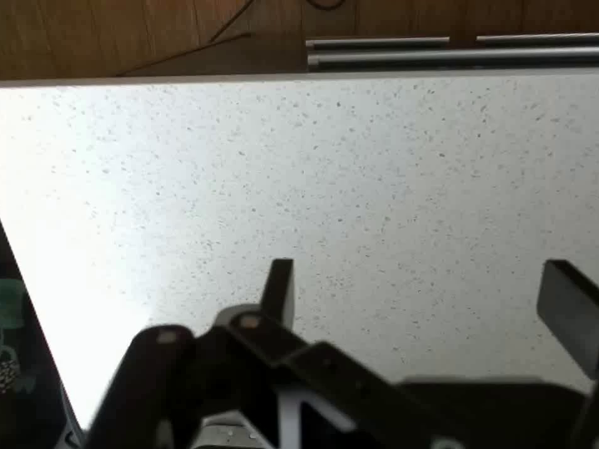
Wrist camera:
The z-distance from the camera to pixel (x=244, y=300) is 43.9 centimeters.
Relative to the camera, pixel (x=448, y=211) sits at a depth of 37.7 centimeters.
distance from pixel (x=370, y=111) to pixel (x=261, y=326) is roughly 26.7 centimeters
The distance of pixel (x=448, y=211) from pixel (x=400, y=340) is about 14.2 centimeters.
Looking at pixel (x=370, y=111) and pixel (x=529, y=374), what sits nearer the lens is pixel (x=370, y=111).
